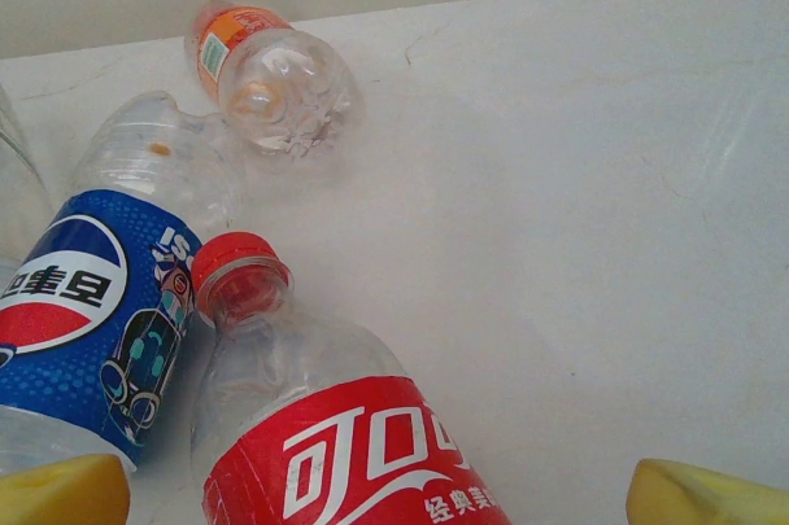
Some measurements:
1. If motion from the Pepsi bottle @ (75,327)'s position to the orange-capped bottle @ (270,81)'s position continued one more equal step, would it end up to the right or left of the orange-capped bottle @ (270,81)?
right
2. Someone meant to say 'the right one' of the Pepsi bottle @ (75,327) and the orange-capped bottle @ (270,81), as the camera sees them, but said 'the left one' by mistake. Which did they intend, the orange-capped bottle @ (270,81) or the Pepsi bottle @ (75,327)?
the orange-capped bottle
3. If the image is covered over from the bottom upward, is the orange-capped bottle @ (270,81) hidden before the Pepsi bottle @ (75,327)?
no
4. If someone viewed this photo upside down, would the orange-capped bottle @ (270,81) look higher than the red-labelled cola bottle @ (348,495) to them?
no
